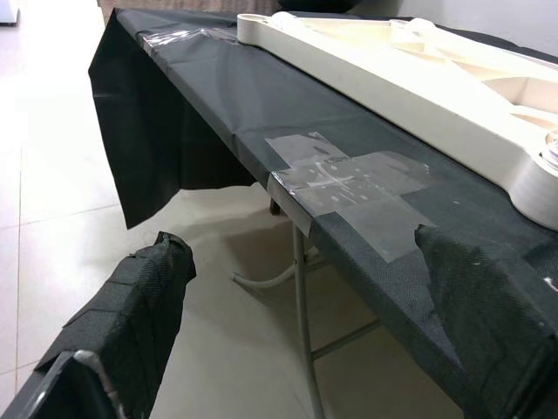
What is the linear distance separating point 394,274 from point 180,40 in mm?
484

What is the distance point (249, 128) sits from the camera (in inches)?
12.52

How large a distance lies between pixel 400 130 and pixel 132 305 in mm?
332

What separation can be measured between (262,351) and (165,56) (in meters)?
0.694

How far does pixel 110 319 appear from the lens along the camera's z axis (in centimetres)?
6.6

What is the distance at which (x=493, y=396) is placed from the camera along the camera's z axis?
0.069 m

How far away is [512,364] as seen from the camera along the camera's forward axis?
0.212 feet

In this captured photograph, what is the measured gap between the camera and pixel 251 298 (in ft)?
3.282

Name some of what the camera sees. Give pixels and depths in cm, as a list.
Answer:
- black cloth [218,96]: 37.1 cm

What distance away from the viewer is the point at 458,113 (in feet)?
0.980

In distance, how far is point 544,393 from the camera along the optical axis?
0.201 feet

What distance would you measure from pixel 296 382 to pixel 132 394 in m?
0.838

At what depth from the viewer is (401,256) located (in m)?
0.202

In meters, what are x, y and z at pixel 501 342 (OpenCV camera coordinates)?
(0.042, 0.025, 0.067)

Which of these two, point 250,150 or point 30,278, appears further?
point 30,278

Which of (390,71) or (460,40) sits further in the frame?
(460,40)

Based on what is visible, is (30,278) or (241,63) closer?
(241,63)

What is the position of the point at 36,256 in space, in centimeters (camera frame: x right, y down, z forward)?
(-72.8, 13.3, 103.6)
